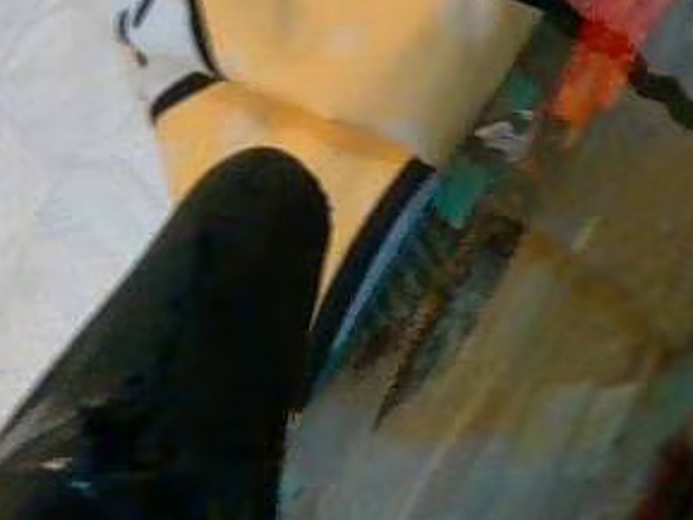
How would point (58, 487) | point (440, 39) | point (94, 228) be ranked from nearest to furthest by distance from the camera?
point (58, 487) → point (440, 39) → point (94, 228)

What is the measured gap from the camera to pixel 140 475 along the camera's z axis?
0.066 m

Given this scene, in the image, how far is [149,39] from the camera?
0.222 metres

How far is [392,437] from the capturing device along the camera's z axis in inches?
5.46

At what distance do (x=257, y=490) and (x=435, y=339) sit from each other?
0.074 m

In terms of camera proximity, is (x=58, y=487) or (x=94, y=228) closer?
(x=58, y=487)

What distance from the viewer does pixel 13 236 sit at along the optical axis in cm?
32.7

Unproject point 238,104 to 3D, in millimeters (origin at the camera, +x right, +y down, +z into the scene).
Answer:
(-23, -33, 208)

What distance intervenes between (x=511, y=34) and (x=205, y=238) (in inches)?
4.05

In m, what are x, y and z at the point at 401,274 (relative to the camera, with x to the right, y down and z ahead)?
(0.010, 0.002, 0.173)

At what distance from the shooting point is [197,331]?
75 mm

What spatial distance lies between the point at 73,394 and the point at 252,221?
25 millimetres

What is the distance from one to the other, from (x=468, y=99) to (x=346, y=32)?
0.030 meters

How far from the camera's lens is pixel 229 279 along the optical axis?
0.266 ft

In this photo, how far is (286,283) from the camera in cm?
8.6

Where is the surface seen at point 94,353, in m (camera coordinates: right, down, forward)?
(-0.018, 0.006, 0.074)

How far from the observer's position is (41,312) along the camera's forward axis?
0.978 feet

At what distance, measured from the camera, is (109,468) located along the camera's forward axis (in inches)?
2.58

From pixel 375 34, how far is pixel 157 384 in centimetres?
12.5

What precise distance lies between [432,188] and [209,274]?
101mm

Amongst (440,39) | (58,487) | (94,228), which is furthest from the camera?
(94,228)

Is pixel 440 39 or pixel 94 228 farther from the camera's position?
pixel 94 228
